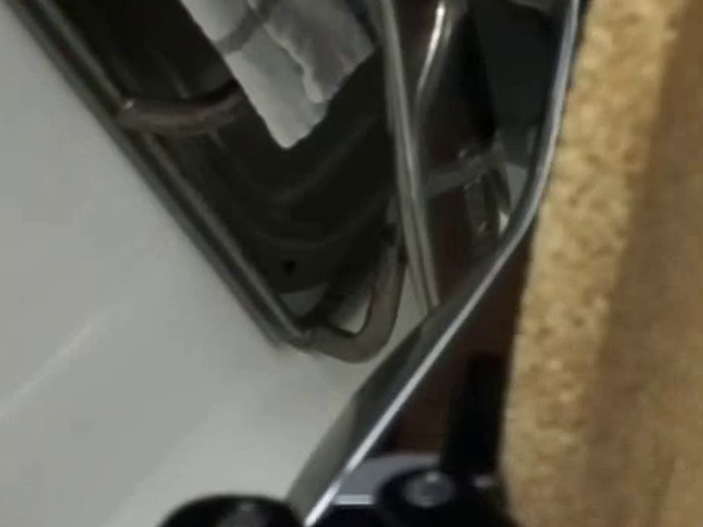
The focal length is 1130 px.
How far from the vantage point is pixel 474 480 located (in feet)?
0.409

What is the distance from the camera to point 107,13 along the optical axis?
287mm

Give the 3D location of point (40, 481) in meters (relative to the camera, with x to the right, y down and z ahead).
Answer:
(-0.082, 0.059, 0.319)

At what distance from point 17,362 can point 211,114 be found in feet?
0.266

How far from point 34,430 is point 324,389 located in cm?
10.3

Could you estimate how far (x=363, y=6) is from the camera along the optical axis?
0.962 ft

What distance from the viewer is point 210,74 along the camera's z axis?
0.303 meters

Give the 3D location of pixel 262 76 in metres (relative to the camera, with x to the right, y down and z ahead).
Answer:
(-0.020, -0.044, 0.275)

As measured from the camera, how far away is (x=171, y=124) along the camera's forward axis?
11.54 inches

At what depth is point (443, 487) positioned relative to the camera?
122 mm

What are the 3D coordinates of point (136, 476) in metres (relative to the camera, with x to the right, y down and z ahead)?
(-0.061, 0.062, 0.341)

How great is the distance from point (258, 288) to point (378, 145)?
0.061 m

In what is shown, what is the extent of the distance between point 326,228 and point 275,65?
94 millimetres

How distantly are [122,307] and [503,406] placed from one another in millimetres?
197

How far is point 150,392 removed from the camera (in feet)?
1.099

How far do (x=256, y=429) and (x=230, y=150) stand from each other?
0.095 meters

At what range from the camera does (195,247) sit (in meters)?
0.331

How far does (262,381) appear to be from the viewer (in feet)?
1.197
